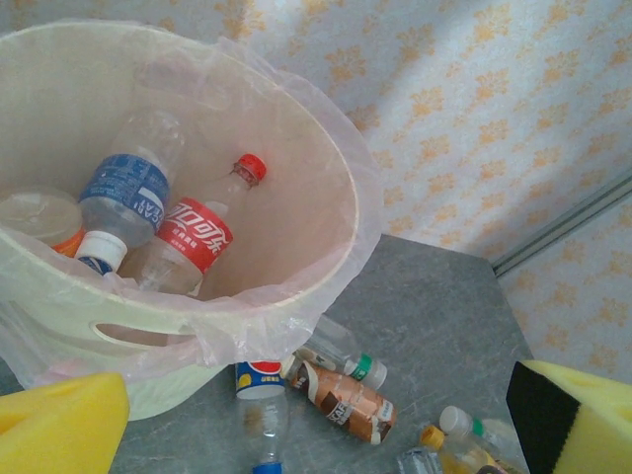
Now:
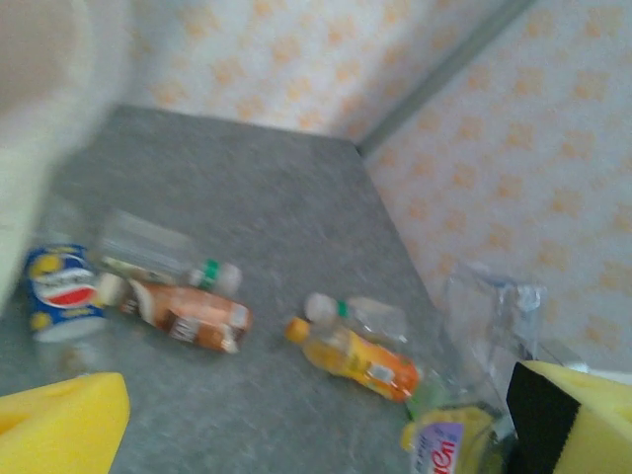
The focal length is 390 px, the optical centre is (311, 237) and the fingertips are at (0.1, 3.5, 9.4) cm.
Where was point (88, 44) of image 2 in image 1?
[361, 210]
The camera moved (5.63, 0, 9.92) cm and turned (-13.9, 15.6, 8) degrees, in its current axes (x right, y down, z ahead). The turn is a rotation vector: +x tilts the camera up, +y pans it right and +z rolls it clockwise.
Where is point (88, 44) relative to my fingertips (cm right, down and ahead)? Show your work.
Match in image 1: (361, 210)
Lens distortion: small
Corrected for the turn = (361, 210) rotated by (13.9, -15.6, -8) degrees = (242, 111)
Parallax in x = 242 - 88 = 154 px
Pixels from centre = 242 - 311 = -69 px
Depth = (focal length · move right - pixels from centre · move ahead) / parallax = (390 · 5.63 - (-69) · 9.92) / 154 = (2195.7 - (-684.48)) / 154 = 2880.18 / 154 = 18.7 cm
Right of the camera ≈ -10.8 cm
Down from the camera ≈ -9.4 cm
Offset = (right, down, depth) - fingertips = (-10.8, -9.4, 18.7) - (0.1, 3.5, 9.4) = (-10.9, -12.9, 9.3) cm
Is that point where the fingertips would close? no
